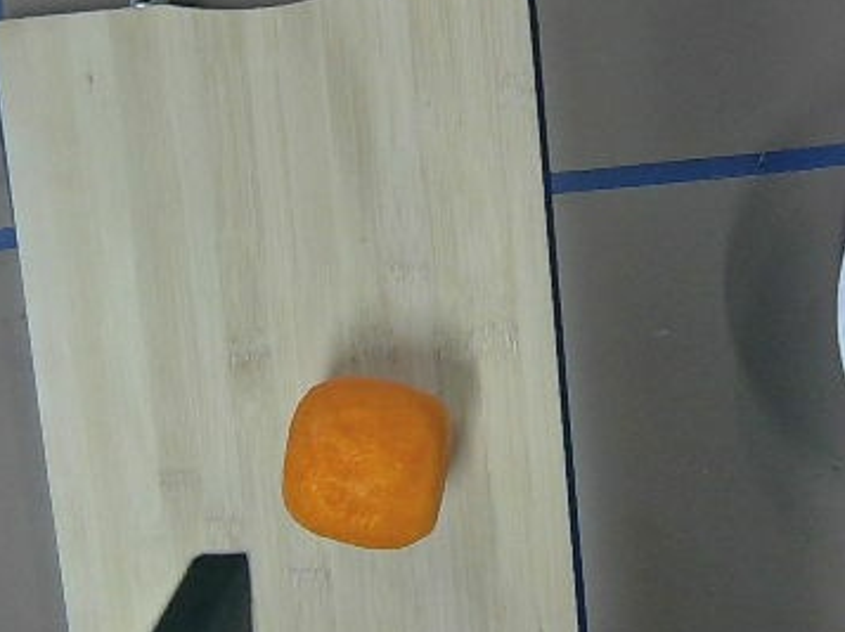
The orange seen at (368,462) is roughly 7.0cm across.
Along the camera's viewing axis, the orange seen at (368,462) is 46.4cm out.
